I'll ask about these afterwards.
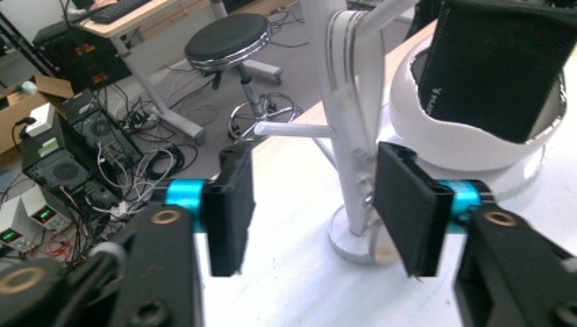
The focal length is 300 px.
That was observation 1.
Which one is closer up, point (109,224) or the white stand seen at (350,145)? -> The white stand seen at (350,145)
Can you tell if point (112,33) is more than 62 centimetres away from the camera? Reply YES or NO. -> YES
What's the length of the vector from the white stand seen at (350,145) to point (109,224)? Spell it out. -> One hundred thirty-five centimetres
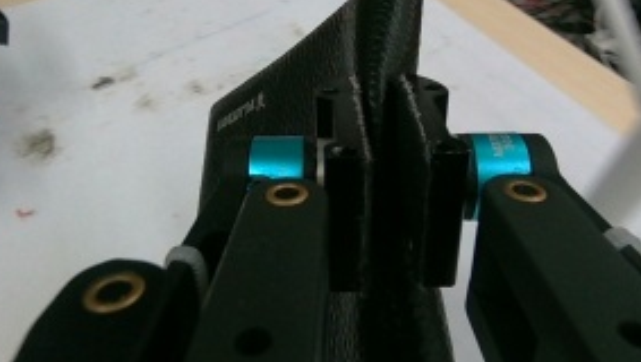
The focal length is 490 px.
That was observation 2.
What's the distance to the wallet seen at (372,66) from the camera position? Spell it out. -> Twelve centimetres
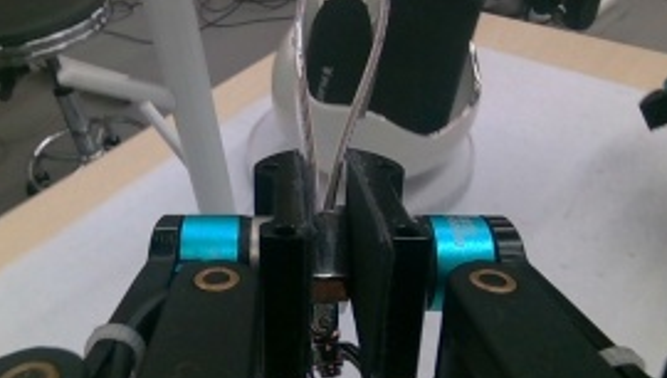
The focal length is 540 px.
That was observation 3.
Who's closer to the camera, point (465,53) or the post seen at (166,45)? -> The post seen at (166,45)
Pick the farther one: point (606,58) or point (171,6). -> Point (606,58)
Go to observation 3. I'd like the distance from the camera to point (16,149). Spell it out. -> One hundred forty-six centimetres
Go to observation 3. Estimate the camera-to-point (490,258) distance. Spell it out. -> Nine centimetres
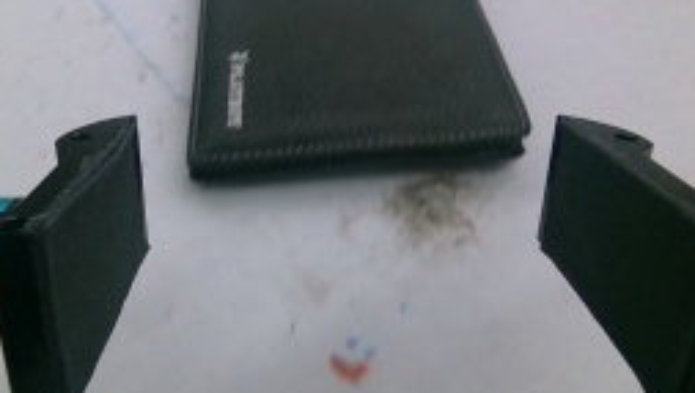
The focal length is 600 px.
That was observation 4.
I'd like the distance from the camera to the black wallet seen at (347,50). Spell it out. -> Nineteen centimetres
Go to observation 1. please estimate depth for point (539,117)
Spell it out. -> Twenty-three centimetres
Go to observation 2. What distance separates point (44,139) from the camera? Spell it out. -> Thirty-four centimetres
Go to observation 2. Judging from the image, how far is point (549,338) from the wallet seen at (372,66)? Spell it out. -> Eight centimetres
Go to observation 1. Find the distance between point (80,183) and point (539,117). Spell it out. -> One hundred forty-six centimetres
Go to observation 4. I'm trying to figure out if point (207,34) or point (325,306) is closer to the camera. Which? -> Point (325,306)
